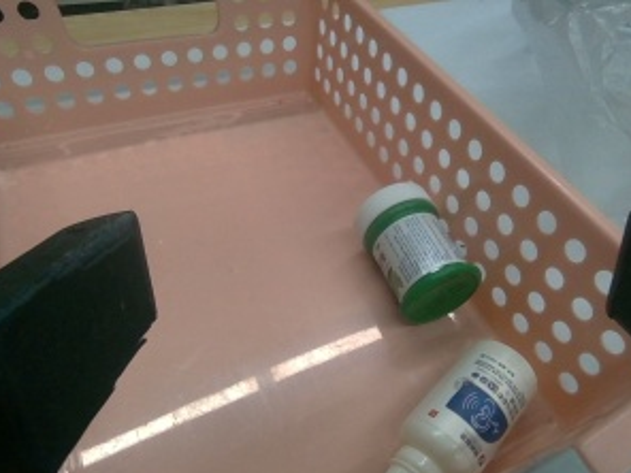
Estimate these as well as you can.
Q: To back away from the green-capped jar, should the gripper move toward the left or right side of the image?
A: Left.
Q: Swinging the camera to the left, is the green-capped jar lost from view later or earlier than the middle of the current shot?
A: Earlier.
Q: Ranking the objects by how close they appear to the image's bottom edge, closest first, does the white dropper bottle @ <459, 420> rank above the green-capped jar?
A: Yes.
